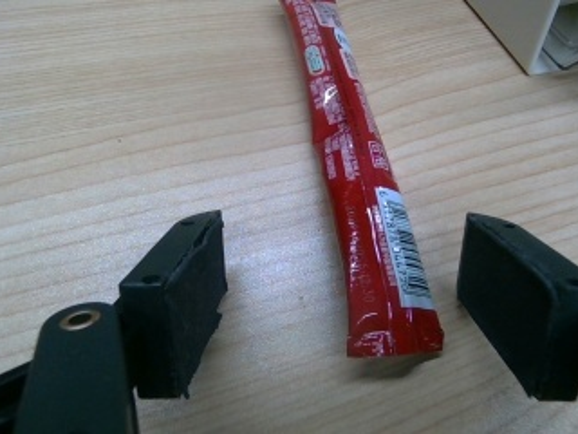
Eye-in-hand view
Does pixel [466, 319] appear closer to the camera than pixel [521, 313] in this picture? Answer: no
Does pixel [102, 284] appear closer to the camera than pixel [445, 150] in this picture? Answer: yes
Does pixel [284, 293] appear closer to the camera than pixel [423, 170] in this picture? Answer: yes
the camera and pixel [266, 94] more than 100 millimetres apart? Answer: yes
